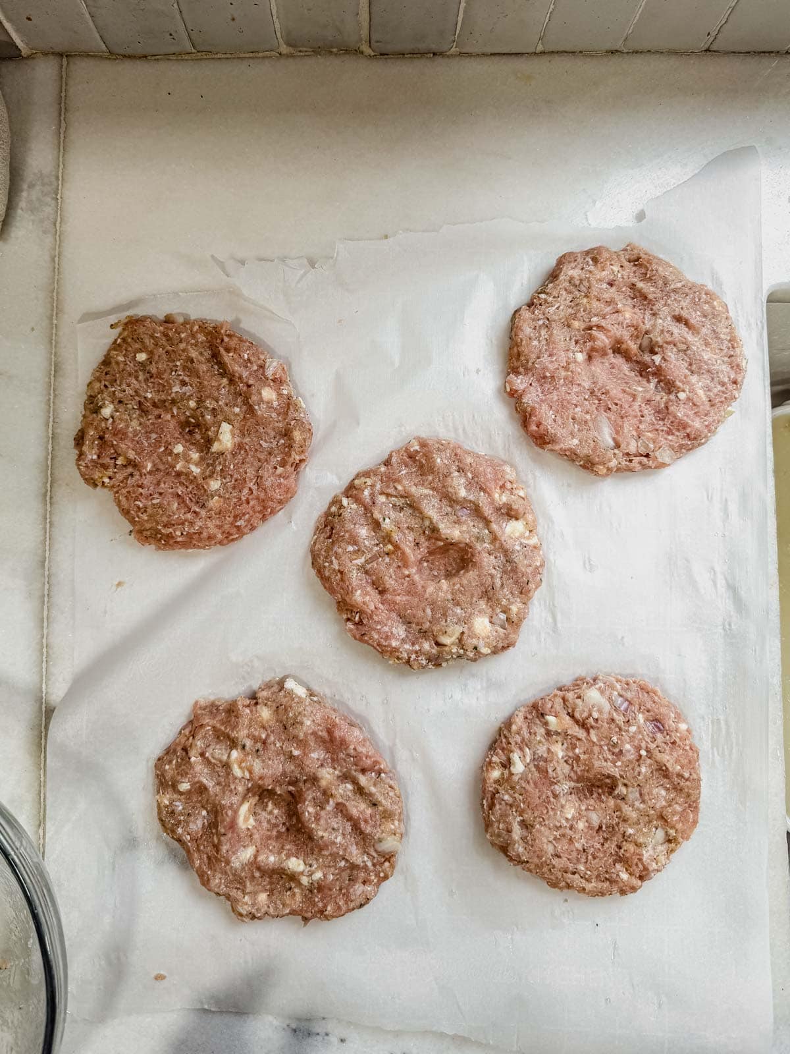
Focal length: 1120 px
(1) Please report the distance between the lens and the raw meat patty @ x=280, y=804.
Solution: Depth: 50.1 centimetres.
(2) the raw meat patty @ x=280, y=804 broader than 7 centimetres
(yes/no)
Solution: yes
